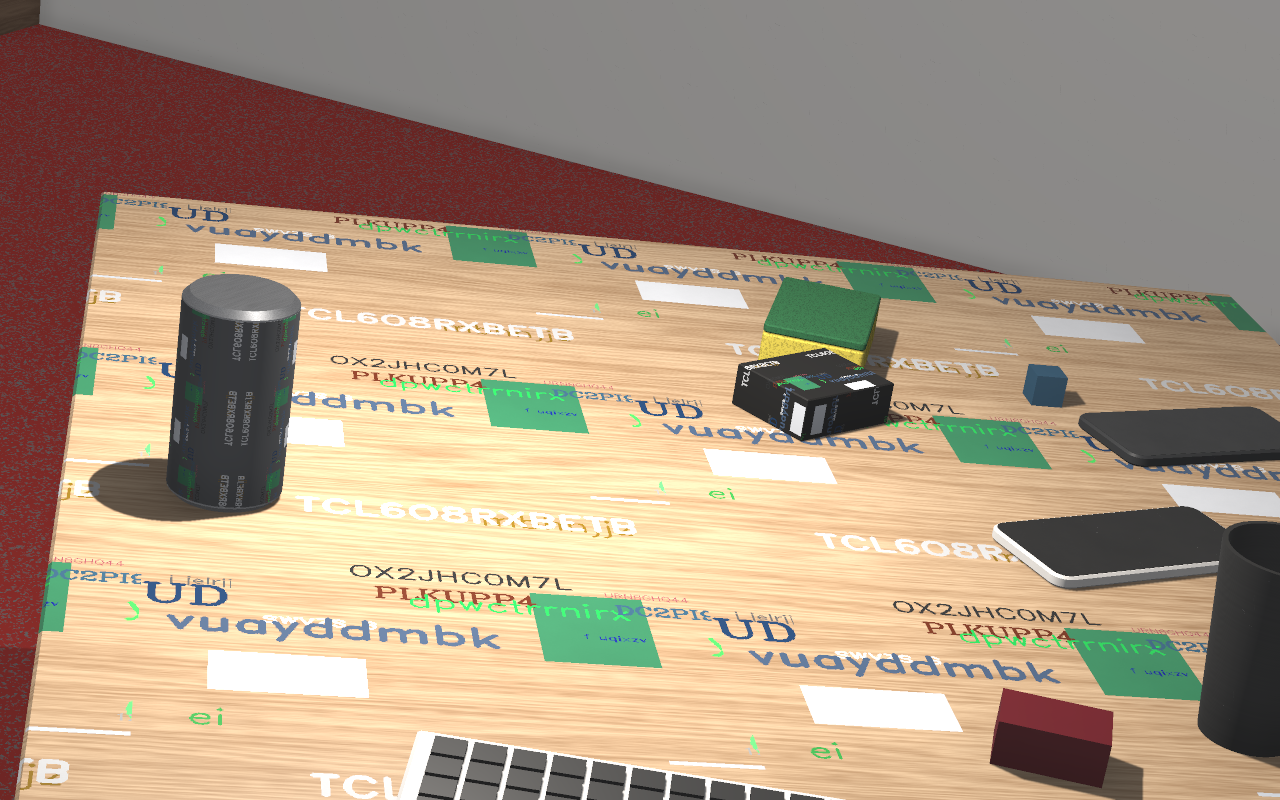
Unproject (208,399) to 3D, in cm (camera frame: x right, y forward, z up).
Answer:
(-23.9, 144.6, 0.0)

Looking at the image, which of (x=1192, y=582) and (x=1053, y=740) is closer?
(x=1053, y=740)

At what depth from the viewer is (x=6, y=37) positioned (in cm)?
535.2

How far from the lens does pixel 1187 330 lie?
202.3cm

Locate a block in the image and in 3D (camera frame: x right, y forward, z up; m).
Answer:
(1045, 385), at (0.282, 1.816, 0.010)

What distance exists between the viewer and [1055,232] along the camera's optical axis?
15.730 ft

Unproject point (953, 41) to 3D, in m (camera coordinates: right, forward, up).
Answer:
(0.570, 4.759, 0.652)

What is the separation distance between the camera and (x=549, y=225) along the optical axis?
186.21 inches

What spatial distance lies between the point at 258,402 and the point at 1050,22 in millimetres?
3435

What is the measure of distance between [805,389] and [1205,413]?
1.039 feet

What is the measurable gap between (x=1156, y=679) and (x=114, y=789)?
1.924ft

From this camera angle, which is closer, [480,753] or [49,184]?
[480,753]

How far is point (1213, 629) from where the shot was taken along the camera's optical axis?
1378 mm

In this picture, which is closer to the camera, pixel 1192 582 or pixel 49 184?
pixel 1192 582

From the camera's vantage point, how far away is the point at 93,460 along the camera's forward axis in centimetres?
151.3

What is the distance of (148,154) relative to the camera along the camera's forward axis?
187.98 inches

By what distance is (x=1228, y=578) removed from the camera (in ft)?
4.454

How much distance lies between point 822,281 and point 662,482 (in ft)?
1.458
